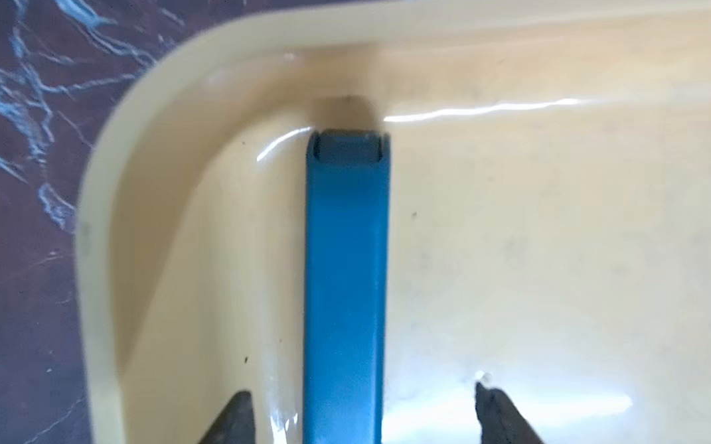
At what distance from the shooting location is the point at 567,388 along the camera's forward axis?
0.604ft

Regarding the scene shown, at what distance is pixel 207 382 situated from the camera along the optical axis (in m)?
0.162

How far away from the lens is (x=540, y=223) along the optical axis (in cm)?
16.9

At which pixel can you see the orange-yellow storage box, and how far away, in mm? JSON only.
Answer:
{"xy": [103, 186], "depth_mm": 101}

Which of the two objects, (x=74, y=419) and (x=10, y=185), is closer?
(x=10, y=185)

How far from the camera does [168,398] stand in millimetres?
133

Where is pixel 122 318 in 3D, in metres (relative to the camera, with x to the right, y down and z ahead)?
(-0.055, 0.021, 0.111)

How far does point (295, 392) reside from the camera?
0.185 m

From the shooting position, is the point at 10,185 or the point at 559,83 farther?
the point at 10,185

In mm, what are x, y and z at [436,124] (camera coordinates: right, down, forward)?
(30, -34, 160)

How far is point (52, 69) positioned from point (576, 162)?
7.85 inches

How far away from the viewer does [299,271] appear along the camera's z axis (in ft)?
0.572

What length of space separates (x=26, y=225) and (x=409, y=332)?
154 millimetres

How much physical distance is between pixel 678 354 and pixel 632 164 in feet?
0.243

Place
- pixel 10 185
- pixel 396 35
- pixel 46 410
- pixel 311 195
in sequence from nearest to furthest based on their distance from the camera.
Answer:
1. pixel 396 35
2. pixel 311 195
3. pixel 10 185
4. pixel 46 410

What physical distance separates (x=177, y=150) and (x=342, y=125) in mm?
64

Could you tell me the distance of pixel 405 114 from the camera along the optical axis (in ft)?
0.520

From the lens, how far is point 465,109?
15.8 centimetres
